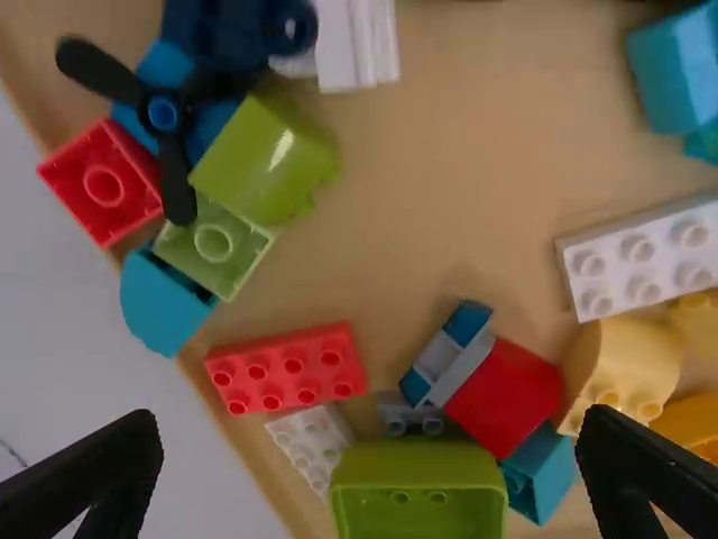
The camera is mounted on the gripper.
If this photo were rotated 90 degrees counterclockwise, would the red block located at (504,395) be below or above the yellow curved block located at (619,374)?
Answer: below
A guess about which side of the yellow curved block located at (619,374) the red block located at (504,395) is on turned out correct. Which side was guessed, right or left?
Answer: left
